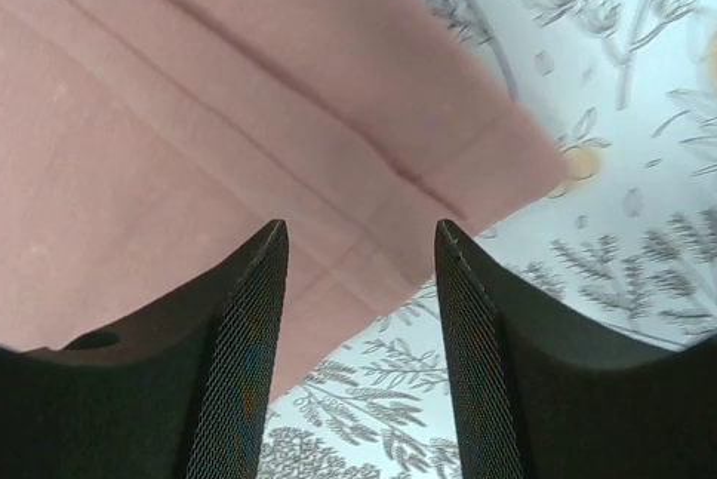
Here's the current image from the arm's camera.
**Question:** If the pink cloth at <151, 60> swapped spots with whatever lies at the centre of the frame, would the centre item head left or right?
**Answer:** left

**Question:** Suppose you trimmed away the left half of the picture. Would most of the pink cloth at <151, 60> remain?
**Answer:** no

